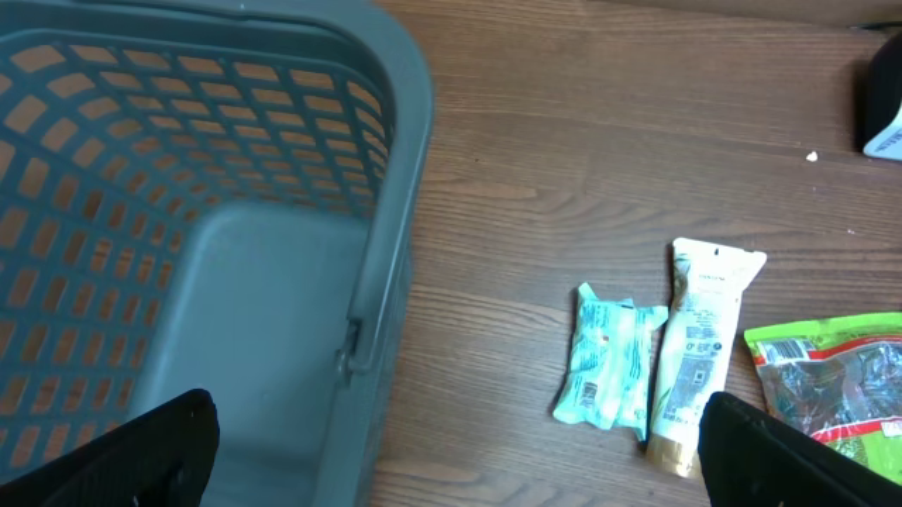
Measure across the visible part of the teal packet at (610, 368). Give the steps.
True span ≈ 11.5 cm
Edge pixels: (599, 427), (625, 300)
Apparent span = √((625 - 599)² + (427 - 300)²) = 130 px
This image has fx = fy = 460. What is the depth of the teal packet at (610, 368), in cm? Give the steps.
Depth = focal length × true span / apparent span = 460 × 11.5 / 130 = 40.7 cm
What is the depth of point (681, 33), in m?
0.525
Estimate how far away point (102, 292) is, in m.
0.366
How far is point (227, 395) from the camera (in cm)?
42.2
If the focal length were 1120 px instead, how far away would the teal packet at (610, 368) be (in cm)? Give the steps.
Depth = focal length × true span / apparent span = 1120 × 11.5 / 130 = 99.1 cm
